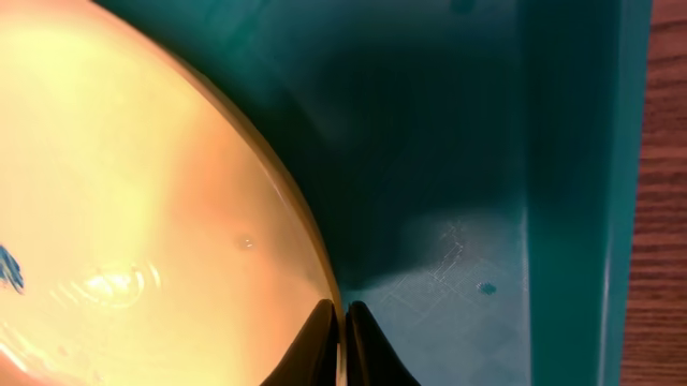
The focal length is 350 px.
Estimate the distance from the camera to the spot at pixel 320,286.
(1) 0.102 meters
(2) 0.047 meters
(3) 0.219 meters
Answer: 1
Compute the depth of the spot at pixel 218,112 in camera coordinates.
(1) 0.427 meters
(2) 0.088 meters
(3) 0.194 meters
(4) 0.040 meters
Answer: 2
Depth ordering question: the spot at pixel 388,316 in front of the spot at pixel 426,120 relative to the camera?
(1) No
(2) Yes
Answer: 1
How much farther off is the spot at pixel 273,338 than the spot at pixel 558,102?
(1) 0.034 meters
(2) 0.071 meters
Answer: 1
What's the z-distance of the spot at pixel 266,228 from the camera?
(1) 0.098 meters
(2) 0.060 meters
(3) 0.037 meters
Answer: 1
